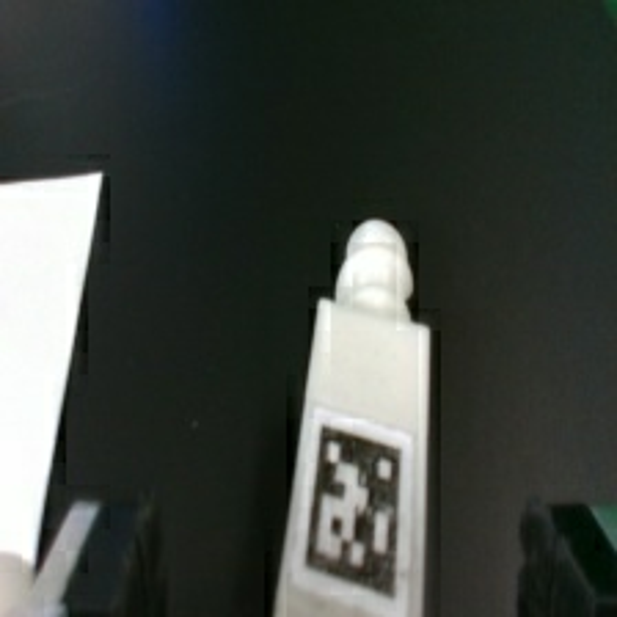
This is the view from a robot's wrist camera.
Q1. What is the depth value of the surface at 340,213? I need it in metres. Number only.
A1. 0.177

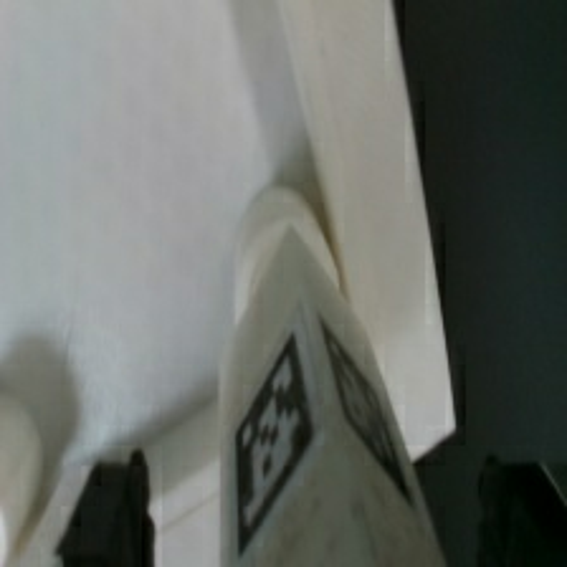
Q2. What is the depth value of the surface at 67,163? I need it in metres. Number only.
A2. 0.134

